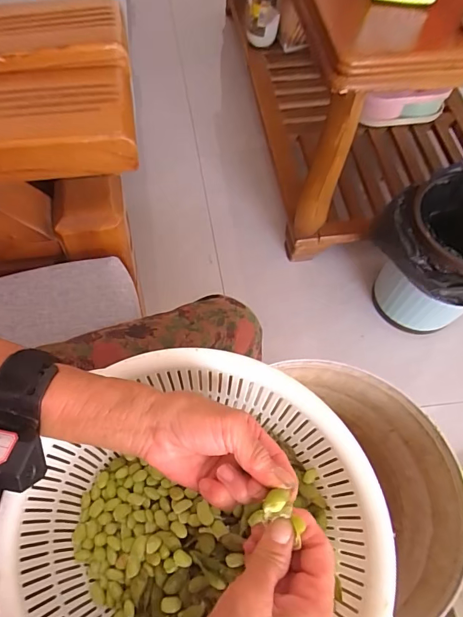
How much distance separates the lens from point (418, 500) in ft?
1.66

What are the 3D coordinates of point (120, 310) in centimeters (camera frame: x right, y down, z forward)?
(-13.2, 0.7, 46.5)

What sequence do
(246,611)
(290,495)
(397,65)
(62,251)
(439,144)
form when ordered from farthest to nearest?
(439,144) > (397,65) > (62,251) > (290,495) > (246,611)

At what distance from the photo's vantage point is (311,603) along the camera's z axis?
8.65 inches

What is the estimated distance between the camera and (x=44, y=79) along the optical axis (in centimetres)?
42.4

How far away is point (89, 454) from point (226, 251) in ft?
2.46

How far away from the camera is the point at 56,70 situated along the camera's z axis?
43.5 cm

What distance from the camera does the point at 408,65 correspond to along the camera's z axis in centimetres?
69.7

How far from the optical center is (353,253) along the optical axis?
1.03 meters

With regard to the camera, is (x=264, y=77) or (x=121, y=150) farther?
(x=264, y=77)

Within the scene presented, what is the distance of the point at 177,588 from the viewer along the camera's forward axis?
30.0 centimetres

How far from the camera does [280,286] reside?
1.01m

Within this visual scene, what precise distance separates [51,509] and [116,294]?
244 mm

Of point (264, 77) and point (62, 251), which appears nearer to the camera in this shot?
point (62, 251)

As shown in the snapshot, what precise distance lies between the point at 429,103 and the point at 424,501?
0.99 m

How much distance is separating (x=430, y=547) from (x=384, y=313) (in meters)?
0.57

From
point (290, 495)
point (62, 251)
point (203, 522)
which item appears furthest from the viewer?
point (62, 251)

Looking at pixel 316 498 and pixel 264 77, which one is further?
pixel 264 77

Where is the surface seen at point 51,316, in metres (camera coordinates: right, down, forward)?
(-0.209, 0.014, 0.448)

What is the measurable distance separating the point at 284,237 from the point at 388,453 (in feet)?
2.10

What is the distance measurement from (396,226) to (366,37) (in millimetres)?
317

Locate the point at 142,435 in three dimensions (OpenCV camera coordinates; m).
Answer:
(-0.063, 0.090, 0.266)

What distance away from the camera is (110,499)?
1.098 feet
